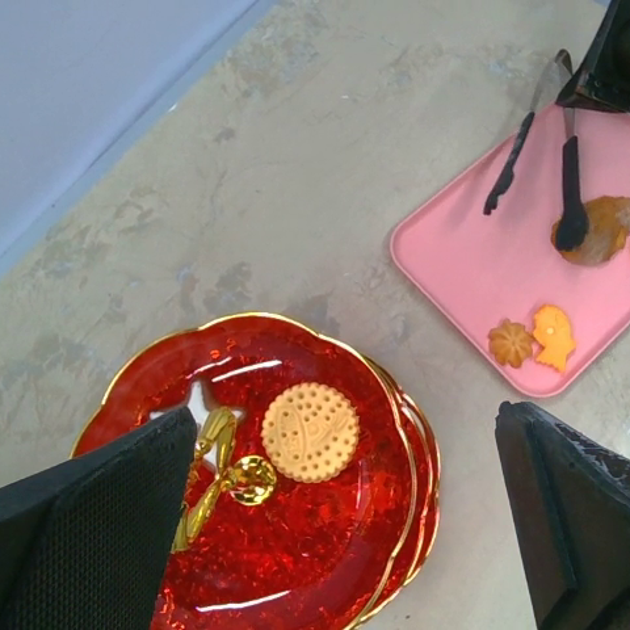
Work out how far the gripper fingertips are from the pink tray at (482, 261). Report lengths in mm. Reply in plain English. Estimated at 431 millimetres.
